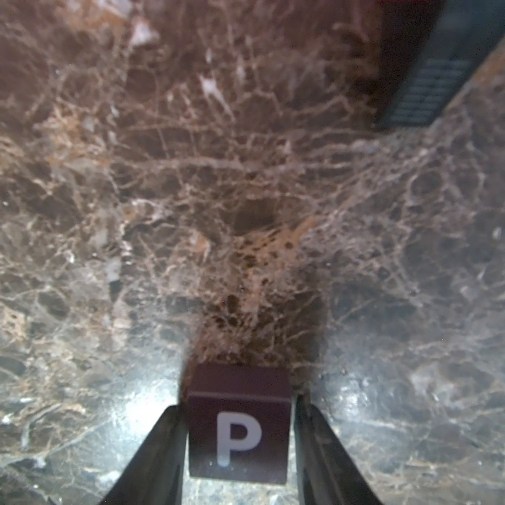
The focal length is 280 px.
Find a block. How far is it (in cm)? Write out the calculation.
Pixel: (238, 398)
Endpoints: (188, 420), (289, 426)
Apparent size = √((289 - 188)² + (426 - 420)²) = 101 px
Actual size ≈ 2.9 cm
Depth = focal length × actual size / apparent size = 280 × 2.9 / 101 = 8.0 cm
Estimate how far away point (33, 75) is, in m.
0.078
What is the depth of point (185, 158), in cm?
8.0
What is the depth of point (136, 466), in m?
0.067
